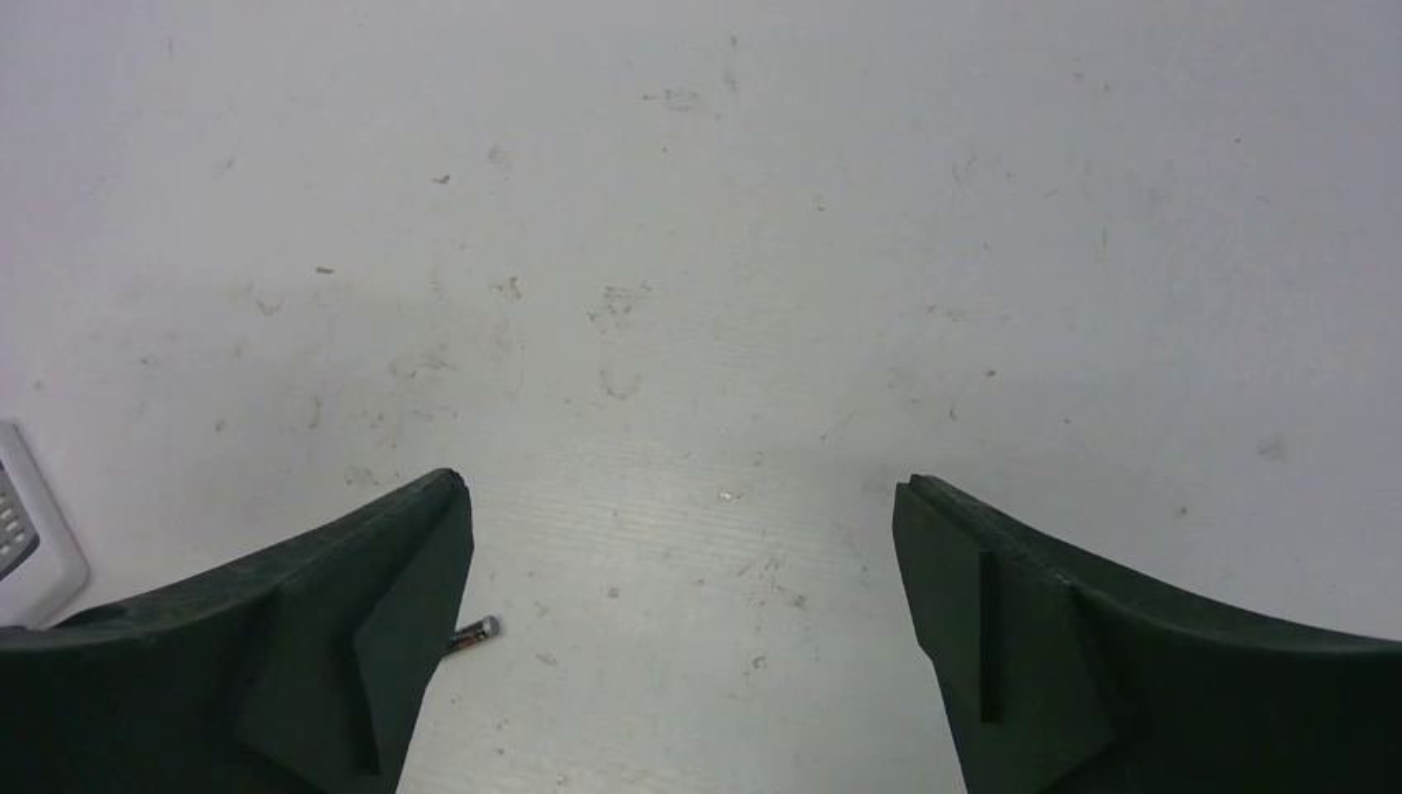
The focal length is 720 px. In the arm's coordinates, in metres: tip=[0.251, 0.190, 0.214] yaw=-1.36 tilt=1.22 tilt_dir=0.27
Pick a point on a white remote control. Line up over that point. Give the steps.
White remote control: at (42, 558)
Where the gripper would land: (753, 578)
Error right in the image ≈ -0.392 m
Error up in the image ≈ 0.013 m
Image right, in the arm's axes = (cos(yaw), sin(yaw)) = (cos(-1.36), sin(-1.36)) = (0.209, -0.978)
Image up, in the arm's axes = (-sin(yaw), cos(yaw)) = (0.978, 0.209)
Move = error right * image right + error up * image up = -0.392 * (0.209, -0.978) + 0.013 * (0.978, 0.209) = (-0.069, 0.386) m
Target = tip + move = (0.251, 0.190) + (-0.069, 0.386) = (0.182, 0.576) m
Length of the move = sqrt((-0.069)^2 + 0.386^2) = 0.392 m
Lined up before moving (within 0.02 m)? 0.392 >= 0.02, so no
